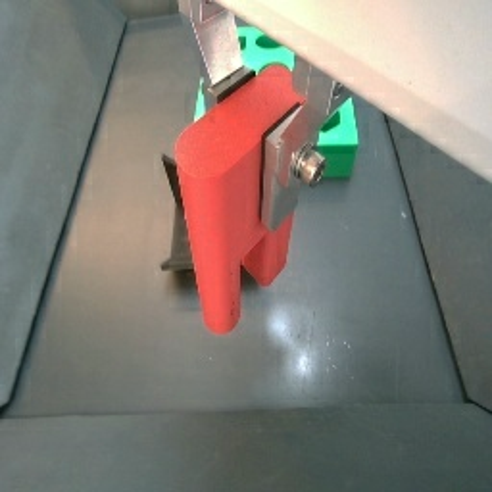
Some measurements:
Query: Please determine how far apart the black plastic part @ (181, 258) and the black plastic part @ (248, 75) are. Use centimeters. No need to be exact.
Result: Roughly 27 cm
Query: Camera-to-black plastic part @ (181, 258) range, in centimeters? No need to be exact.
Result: Roughly 38 cm
